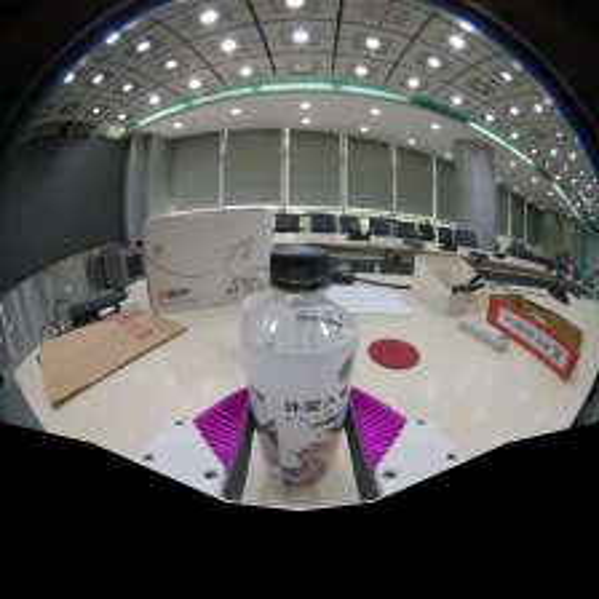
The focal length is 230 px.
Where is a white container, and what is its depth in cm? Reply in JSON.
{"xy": [298, 346], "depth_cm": 10.4}
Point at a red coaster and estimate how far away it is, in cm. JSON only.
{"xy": [397, 354], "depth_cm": 35.4}
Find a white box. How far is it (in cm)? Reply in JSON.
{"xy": [196, 258], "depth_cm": 48.3}
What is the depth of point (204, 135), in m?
3.99
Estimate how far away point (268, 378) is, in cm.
10.9
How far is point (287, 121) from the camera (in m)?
3.81
